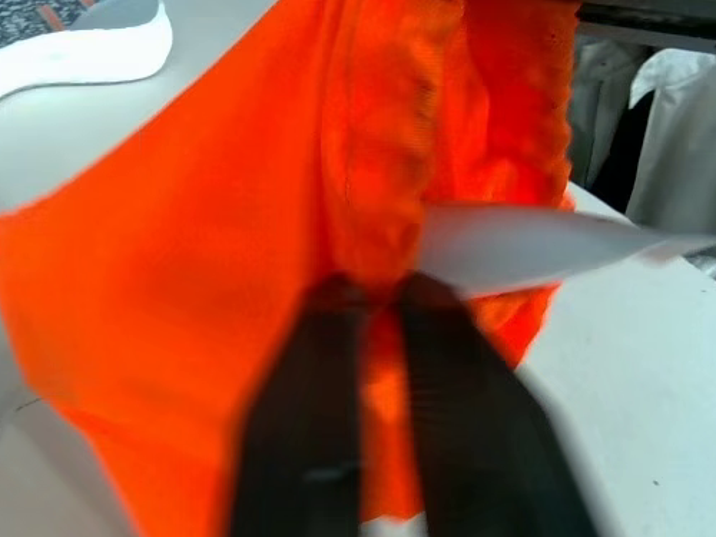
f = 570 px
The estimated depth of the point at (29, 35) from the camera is 311mm.
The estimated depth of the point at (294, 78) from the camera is 102mm.
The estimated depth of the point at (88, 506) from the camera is 192mm.
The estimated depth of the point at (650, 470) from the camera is 311mm.
